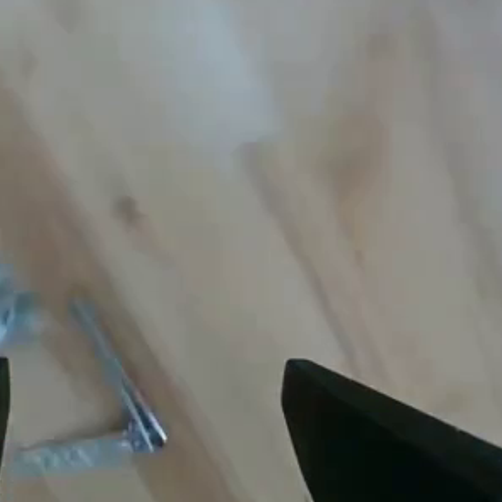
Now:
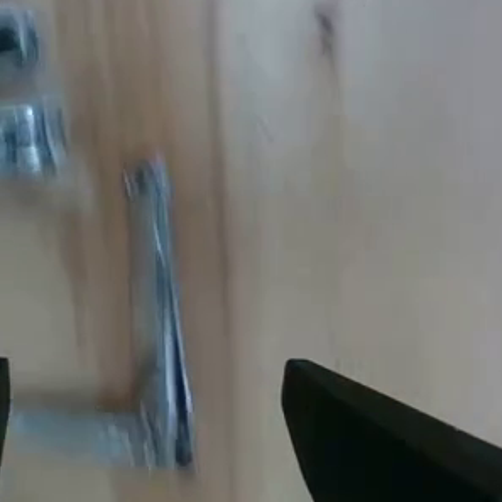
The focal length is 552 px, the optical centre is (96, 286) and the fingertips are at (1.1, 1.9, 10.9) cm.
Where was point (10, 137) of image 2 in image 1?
[7, 314]
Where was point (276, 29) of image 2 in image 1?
[102, 219]
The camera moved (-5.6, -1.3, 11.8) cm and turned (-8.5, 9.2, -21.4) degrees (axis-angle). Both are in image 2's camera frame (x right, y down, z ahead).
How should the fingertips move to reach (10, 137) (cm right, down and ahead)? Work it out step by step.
Match in image 1: (7, 314)
Lens distortion: small
Without the rotation = (7, 314) rotated by (8.5, -9.2, 21.4) degrees = (-75, 180)
Disparity in x = -75 - 10 = -85 px
Pixels from centre = -75 - 96 = -171 px
Depth = (focal length * move right - pixels from centre * move ahead) / disparity = (552 * (-5.6) - (-171) * 11.8) / (-85) = (-3091.2 - (-2017.8)) / (-85) = -1073.4 / (-85) = 12.6 cm
Right of the camera = (x - centre x) * depth / focal length = (10 - 96) * 12.6 / 552 = -2.0 cm
Down from the camera = (y - centre y) * depth / focal length = (137 - 286) * 12.6 / 552 = -3.4 cm
From the fingertips = (right, down, depth) - fingertips = (-2.0, -3.4, 12.6) - (1.1, 1.9, 10.9) = (-3.1, -5.3, 1.7) cm
Between the fingers? no
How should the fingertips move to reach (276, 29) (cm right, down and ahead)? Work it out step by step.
Match in image 1: (102, 219)
Lens distortion: small
Without the rotation = (102, 219) rotated by (8.5, -9.2, 21.4) degrees = (54, 125)
Disparity in x = 54 - 276 = -222 px
Pixels from centre = 54 - 96 = -42 px
Depth = (focal length * move right - pixels from centre * move ahead) / disparity = (552 * (-5.6) - (-42) * 11.8) / (-222) = (-3091.2 - (-495.6)) / (-222) = -2595.6 / (-222) = 11.7 cm
Right of the camera = (x - centre x) * depth / focal length = (276 - 96) * 11.7 / 552 = 3.8 cm
Down from the camera = (y - centre y) * depth / focal length = (29 - 286) * 11.7 / 552 = -5.4 cm
From the fingertips = (right, down, depth) - fingertips = (3.8, -5.4, 11.7) - (1.1, 1.9, 10.9) = (2.7, -7.3, 0.8) cm
Between the fingers? no
